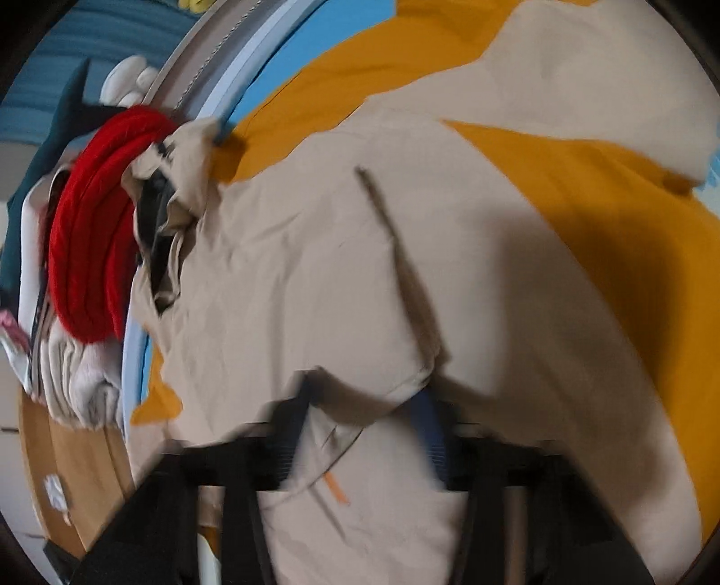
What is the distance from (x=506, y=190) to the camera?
0.094m

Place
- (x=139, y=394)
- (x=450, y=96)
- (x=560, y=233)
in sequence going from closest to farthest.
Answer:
1. (x=560, y=233)
2. (x=450, y=96)
3. (x=139, y=394)

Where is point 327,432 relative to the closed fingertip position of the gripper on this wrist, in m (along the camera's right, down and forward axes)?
(-0.019, 0.029, 0.004)

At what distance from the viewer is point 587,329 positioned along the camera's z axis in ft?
0.245

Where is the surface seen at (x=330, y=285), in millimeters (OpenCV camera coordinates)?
(-16, -10, 143)

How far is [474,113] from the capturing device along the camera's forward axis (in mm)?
100

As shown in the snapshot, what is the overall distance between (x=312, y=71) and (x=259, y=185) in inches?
4.45

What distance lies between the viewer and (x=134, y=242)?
1.392 feet

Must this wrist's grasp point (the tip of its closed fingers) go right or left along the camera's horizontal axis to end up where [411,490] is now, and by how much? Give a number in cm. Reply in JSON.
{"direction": "right", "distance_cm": 2.2}

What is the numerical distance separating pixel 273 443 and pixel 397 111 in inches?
6.47

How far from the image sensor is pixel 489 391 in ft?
0.309

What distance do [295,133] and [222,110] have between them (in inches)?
9.17

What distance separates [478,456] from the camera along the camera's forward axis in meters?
0.065

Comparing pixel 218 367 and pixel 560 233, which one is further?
pixel 218 367

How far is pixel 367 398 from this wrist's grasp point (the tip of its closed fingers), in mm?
12

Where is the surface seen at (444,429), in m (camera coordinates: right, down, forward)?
(0.026, 0.038, 0.078)

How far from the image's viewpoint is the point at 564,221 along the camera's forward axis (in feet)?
0.261

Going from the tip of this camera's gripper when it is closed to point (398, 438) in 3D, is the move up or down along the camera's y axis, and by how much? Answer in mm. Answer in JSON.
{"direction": "down", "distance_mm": 23}

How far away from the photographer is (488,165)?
0.321 ft

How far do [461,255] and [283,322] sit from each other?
0.109 metres

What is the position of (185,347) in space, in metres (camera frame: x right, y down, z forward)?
(-0.173, 0.041, 0.231)

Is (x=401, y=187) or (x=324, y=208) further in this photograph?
(x=324, y=208)

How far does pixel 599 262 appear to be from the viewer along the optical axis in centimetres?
7.2

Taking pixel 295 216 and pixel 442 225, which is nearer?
pixel 442 225

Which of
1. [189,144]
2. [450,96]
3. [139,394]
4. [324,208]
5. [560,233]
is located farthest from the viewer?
[139,394]

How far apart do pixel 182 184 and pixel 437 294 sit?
221 mm

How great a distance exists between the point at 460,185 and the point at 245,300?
0.157m
